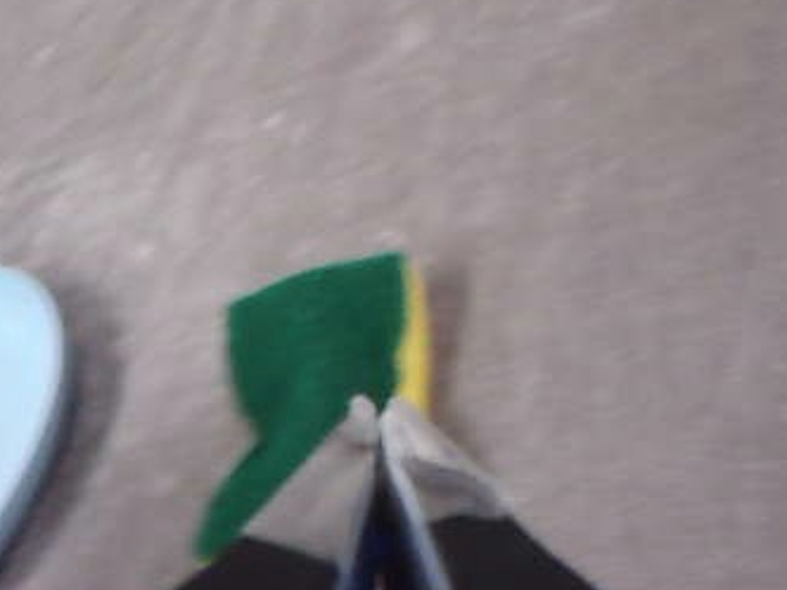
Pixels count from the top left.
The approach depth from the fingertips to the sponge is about 0.18m.
